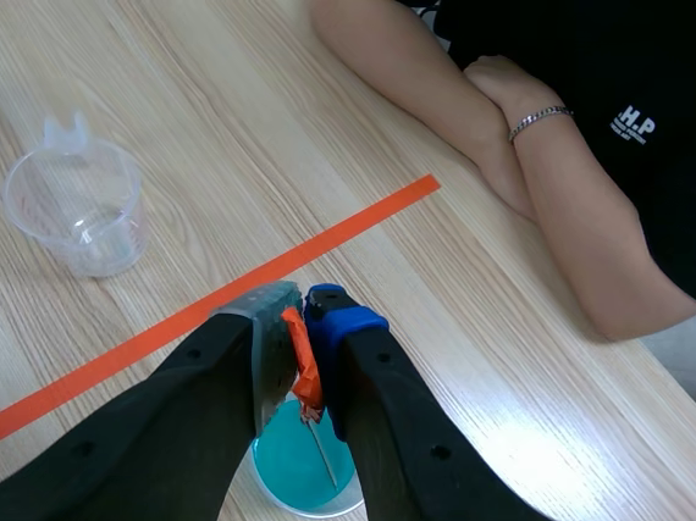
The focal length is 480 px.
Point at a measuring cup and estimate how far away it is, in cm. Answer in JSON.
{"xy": [71, 192], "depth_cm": 40.9}
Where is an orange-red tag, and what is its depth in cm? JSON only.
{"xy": [308, 389], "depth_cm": 10.4}
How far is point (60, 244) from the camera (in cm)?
34.5
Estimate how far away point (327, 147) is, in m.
0.51
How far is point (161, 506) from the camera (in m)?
0.07
